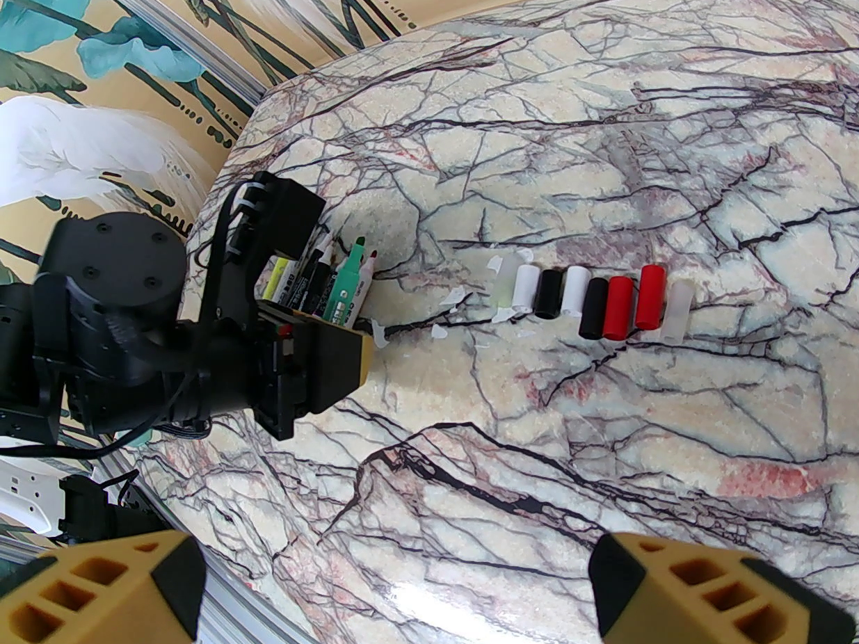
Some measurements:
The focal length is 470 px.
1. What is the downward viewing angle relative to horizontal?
51°.
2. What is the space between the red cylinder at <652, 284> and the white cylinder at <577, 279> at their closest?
3.6cm.
